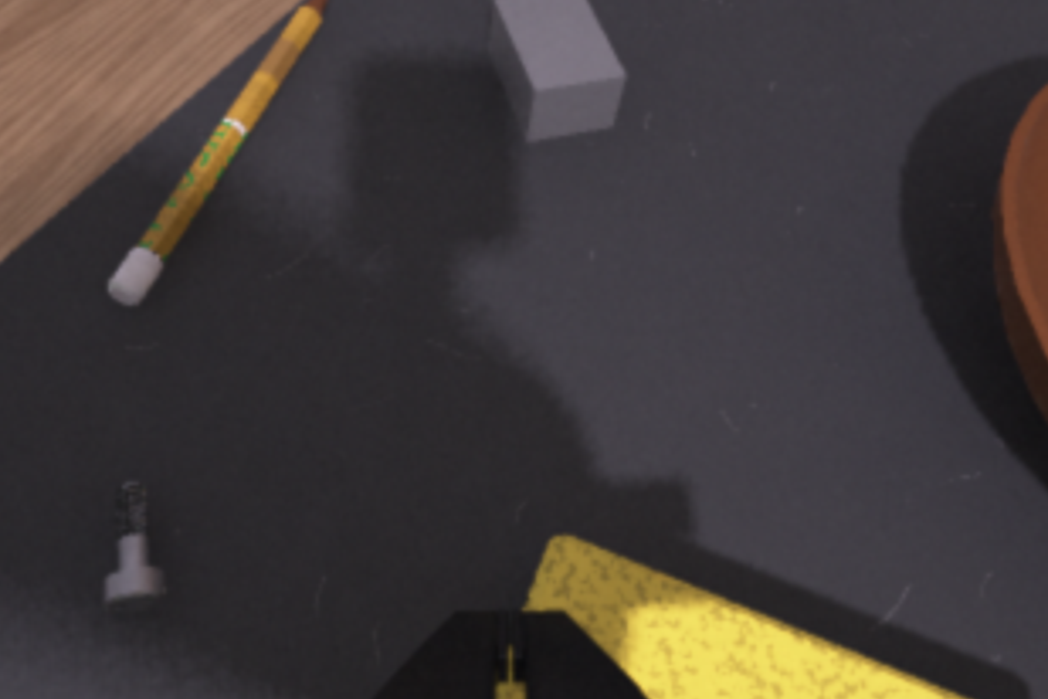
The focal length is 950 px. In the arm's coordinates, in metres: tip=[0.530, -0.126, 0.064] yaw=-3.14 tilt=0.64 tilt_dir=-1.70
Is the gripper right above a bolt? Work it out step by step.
Bolt: at (133, 558)
Where the gripper would land if lowered vertically: (489, 677)
Error right in the image ≈ -0.072 m
Error up in the image ≈ 0.019 m
Image right, in the arm's axes = (cos(yaw), sin(yaw)) = (cos(-3.14), sin(-3.14)) = (-1.000, -0.002)
Image up, in the arm's axes = (-sin(yaw), cos(yaw)) = (0.002, -1.000)
Move = error right * image right + error up * image up = -0.072 * (-1.000, -0.002) + 0.019 * (0.002, -1.000) = (0.072, -0.019) m
New position = tip + move = (0.530, -0.126) + (0.072, -0.019) = (0.602, -0.145) m
Distance to move = sqrt(0.072^2 + (-0.019)^2) = 0.074 m
Lined up (within 0.02 m)? 0.074 >= 0.02, so no
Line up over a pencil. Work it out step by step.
Pencil: at (215, 157)
Where the gripper would land if lowered vertically: (489, 677)
Error right in the image ≈ -0.074 m
Error up in the image ≈ 0.125 m
Image right, in the arm's axes = (cos(yaw), sin(yaw)) = (cos(-3.14), sin(-3.14)) = (-1.000, -0.002)
Image up, in the arm's axes = (-sin(yaw), cos(yaw)) = (0.002, -1.000)
Move = error right * image right + error up * image up = -0.074 * (-1.000, -0.002) + 0.125 * (0.002, -1.000) = (0.074, -0.125) m
New position = tip + move = (0.530, -0.126) + (0.074, -0.125) = (0.604, -0.251) m
Distance to move = sqrt(0.074^2 + (-0.125)^2) = 0.145 m
Lined up already (within 0.02 m)? 0.145 >= 0.02, so no
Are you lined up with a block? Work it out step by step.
Block: at (554, 62)
Where the gripper would land if lowered vertically: (489, 677)
Error right in the image ≈ 0.016 m
Error up in the image ≈ 0.155 m
Image right, in the arm's axes = (cos(yaw), sin(yaw)) = (cos(-3.14), sin(-3.14)) = (-1.000, -0.002)
Image up, in the arm's axes = (-sin(yaw), cos(yaw)) = (0.002, -1.000)
Move = error right * image right + error up * image up = 0.016 * (-1.000, -0.002) + 0.155 * (0.002, -1.000) = (-0.016, -0.155) m
New position = tip + move = (0.530, -0.126) + (-0.016, -0.155) = (0.514, -0.281) m
Distance to move = sqrt((-0.016)^2 + (-0.155)^2) = 0.156 m
Lined up (within 0.02 m)? 0.156 >= 0.02, so no
